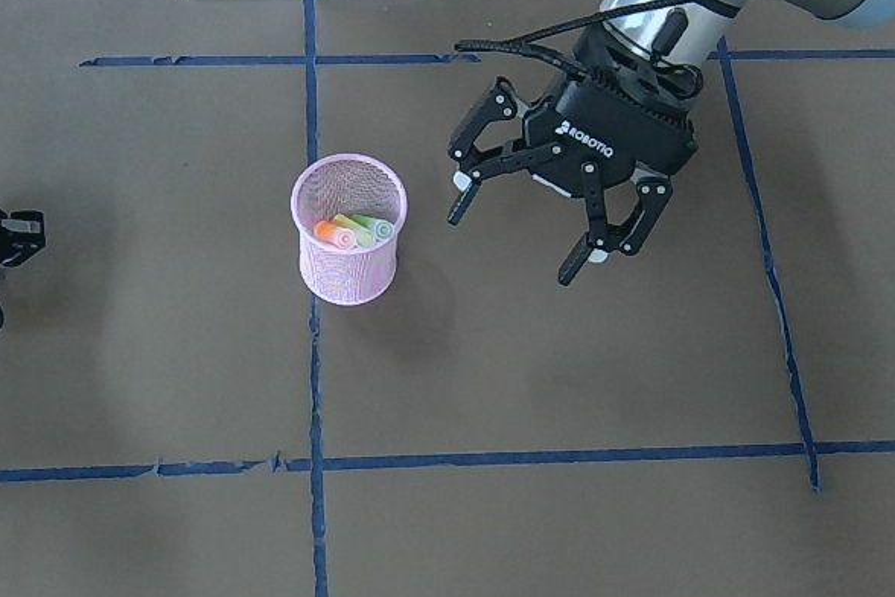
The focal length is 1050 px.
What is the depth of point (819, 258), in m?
0.928
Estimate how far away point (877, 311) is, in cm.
91.3
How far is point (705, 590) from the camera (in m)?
0.808
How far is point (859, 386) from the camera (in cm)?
88.0
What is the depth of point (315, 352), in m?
0.875
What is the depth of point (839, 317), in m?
0.909
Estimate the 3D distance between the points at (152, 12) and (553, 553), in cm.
62.9
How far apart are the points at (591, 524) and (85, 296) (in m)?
0.455
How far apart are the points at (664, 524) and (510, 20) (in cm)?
50.4
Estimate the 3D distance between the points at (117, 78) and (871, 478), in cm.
74.2
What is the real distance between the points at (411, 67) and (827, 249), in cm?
41.4
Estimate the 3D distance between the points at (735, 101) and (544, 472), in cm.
42.5
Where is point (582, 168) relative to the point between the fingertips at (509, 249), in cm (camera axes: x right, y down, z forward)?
4.3, -5.0, -5.3
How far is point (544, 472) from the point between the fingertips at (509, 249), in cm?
19.5
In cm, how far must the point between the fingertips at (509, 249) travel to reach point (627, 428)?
19.9
